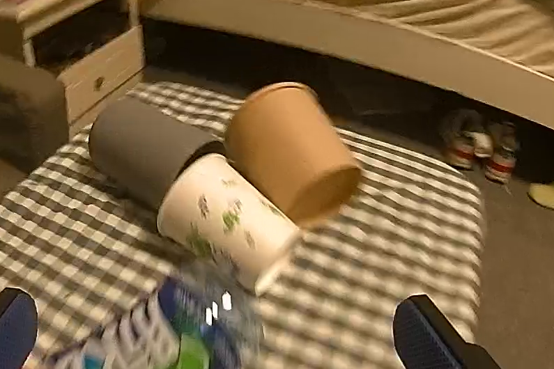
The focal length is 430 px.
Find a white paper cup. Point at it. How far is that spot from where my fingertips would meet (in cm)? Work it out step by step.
Where the fingertips would meet: pixel (221, 288), depth ≈ 12.9 cm
White paper cup: pixel (211, 212), depth ≈ 26.9 cm
Ahead = object depth - fingertip depth = 26.9 - 12.9 = 14.0 cm
Right of the fingertips ≈ -0.5 cm
Down from the fingertips ≈ -1.0 cm
Straight-line distance = √(ahead² + right² + down²) = √(14.0² + (-0.5)² + (-1.0)²) = 14.0 cm
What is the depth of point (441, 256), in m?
0.305
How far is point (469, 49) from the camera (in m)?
0.918
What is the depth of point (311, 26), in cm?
109.6
